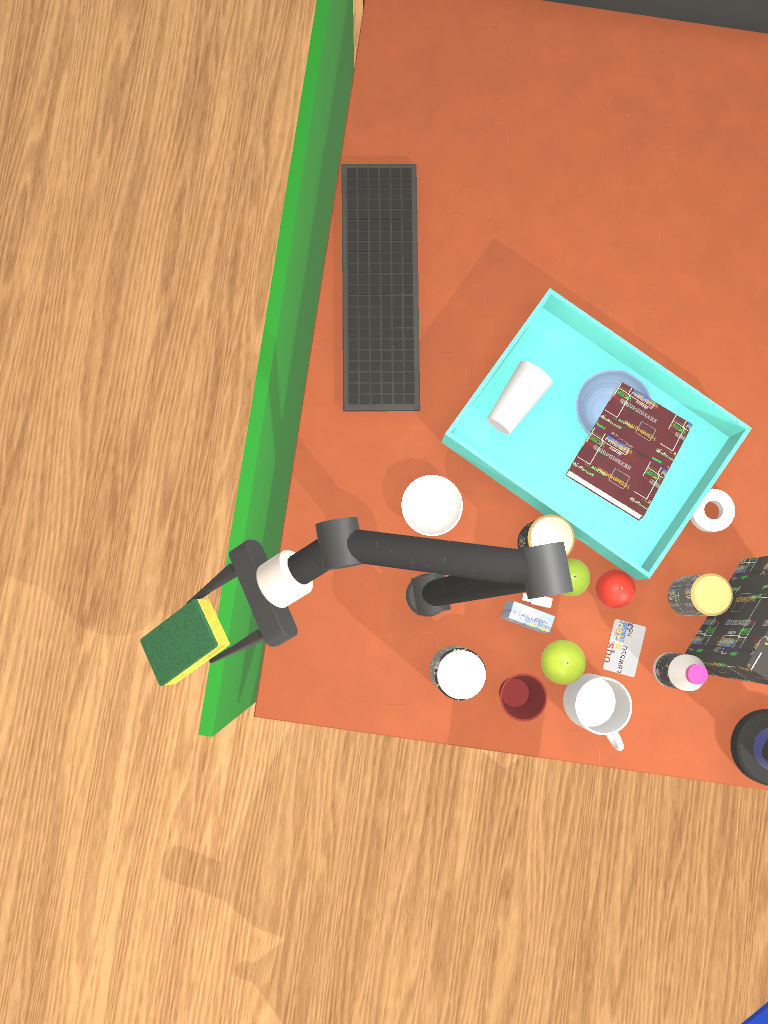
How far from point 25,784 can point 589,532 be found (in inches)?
61.98

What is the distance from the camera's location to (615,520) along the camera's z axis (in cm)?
160.0

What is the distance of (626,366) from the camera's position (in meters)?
1.629

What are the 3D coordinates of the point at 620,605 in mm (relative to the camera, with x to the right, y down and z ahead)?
(383, 151, 1542)

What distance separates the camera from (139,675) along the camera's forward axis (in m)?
2.354

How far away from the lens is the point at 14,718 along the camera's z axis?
2.336 meters

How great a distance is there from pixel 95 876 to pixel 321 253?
156.1cm

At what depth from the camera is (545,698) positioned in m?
1.481

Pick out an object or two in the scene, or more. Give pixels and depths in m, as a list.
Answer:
- bowl [432,505]: 1.595 m
- bottle [680,671]: 1.469 m

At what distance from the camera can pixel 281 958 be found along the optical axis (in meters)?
2.289

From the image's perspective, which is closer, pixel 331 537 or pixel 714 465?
pixel 331 537

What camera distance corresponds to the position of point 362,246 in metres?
1.628

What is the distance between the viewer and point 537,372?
155.8 cm

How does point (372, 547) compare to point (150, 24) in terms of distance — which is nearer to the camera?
point (372, 547)

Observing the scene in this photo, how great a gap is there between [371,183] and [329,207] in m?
0.310

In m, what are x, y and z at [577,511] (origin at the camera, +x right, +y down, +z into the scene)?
(0.325, -0.001, 1.600)

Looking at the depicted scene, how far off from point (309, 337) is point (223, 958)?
58.68 inches

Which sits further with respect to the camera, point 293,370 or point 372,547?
point 293,370
